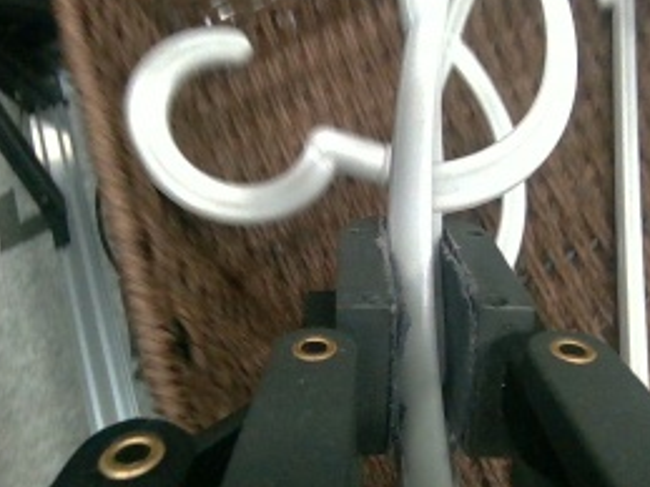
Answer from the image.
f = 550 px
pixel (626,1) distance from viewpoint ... 236 mm
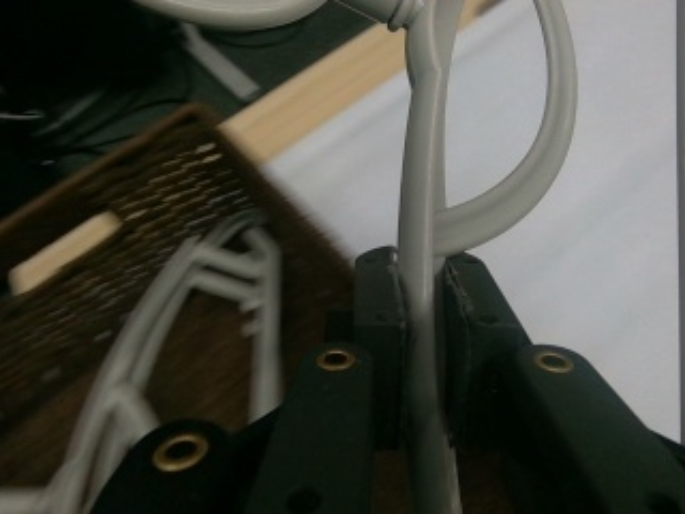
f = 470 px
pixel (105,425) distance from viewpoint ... 311 mm
